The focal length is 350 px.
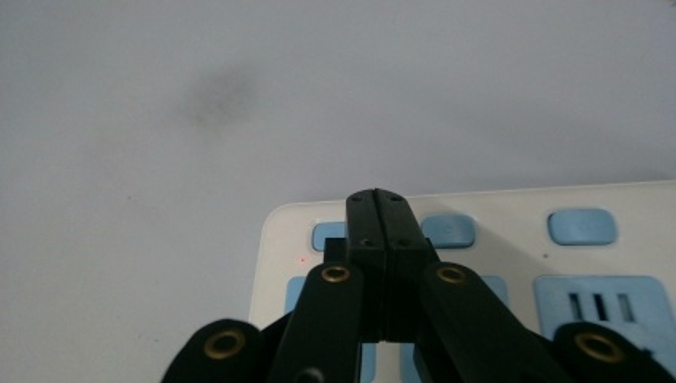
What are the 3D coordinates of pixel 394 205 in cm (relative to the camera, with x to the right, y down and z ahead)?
(1.5, 0.4, 9.3)

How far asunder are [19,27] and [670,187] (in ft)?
1.76

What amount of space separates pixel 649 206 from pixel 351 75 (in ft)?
0.49

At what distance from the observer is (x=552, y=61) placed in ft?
0.56

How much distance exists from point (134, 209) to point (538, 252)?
0.693 ft

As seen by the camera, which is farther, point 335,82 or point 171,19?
point 171,19

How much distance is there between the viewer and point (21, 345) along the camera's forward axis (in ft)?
0.63

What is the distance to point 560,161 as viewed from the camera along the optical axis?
0.486 ft

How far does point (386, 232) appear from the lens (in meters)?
0.08

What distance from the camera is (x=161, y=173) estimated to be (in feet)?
0.70

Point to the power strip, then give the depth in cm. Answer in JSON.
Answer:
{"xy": [512, 264], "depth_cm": 11.2}

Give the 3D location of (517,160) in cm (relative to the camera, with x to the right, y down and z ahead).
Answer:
(8.0, -1.4, 15.4)

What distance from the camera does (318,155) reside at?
0.19m

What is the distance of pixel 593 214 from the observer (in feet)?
0.37

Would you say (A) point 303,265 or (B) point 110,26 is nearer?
(A) point 303,265

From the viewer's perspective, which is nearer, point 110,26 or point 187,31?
point 187,31

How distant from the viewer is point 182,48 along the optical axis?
0.26 metres

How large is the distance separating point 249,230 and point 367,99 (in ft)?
0.31
